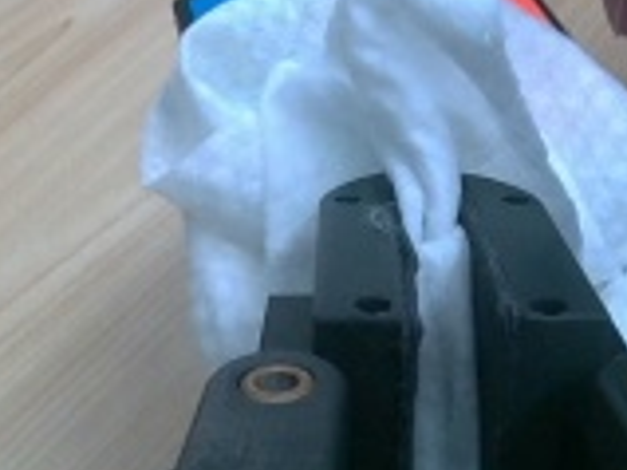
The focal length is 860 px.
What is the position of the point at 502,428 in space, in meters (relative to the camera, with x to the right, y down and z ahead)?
(0.017, 0.017, 0.077)

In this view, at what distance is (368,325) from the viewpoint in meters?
0.077

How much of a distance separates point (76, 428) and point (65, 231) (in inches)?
2.28

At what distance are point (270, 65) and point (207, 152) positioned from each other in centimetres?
1.4

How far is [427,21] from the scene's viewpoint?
0.095m

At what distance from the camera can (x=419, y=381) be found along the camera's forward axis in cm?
8.9

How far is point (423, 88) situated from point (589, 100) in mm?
19

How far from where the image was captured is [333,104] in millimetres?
101

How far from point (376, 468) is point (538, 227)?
30 millimetres

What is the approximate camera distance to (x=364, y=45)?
98 millimetres

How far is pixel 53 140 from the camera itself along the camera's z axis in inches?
10.00

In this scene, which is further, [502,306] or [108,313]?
[108,313]

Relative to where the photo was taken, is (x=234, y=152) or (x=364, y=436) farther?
(x=234, y=152)

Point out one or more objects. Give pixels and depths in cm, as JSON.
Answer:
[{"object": "white wipe", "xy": [396, 104], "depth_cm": 9.8}]

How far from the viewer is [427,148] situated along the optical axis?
0.097 m

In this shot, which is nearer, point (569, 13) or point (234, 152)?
point (234, 152)

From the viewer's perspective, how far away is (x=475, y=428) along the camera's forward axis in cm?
8.7

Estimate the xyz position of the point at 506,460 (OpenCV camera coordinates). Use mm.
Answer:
(18, 20, 77)
